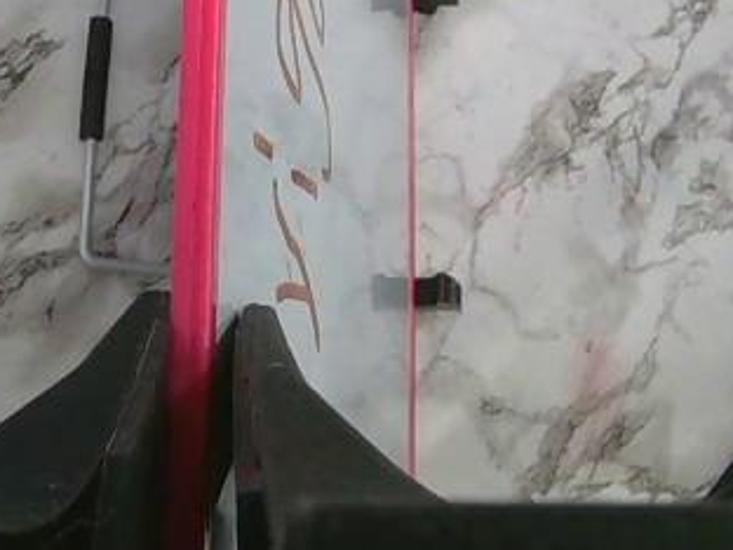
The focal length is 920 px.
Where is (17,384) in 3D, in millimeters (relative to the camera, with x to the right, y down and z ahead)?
(-136, 43, 348)

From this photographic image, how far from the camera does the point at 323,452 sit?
0.09 meters

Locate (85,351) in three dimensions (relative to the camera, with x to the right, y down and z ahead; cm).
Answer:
(-11.3, 3.1, 36.2)

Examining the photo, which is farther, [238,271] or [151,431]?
[238,271]

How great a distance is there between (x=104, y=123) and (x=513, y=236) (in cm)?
21.5

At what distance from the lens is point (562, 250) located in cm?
49.4

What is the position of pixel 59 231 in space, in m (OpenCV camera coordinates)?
(-0.124, -0.017, 0.362)

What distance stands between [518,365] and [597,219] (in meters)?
0.10

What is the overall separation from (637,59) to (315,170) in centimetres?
38.5

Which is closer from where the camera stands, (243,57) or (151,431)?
(151,431)

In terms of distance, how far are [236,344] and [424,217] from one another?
0.33 m

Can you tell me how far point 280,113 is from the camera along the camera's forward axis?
0.17 m

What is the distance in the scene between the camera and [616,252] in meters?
0.51

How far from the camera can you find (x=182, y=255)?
0.409 feet

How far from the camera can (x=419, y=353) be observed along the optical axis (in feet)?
1.45

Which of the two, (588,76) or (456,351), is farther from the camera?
(588,76)

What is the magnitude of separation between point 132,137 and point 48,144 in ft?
0.12

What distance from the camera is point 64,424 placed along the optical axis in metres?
0.09

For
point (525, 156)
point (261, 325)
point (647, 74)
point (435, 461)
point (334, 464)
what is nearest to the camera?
point (334, 464)

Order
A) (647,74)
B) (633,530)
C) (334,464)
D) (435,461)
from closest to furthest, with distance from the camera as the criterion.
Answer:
(633,530), (334,464), (435,461), (647,74)

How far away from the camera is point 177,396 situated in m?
0.12

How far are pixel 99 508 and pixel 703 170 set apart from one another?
20.84 inches

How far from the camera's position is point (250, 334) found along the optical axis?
0.419 ft
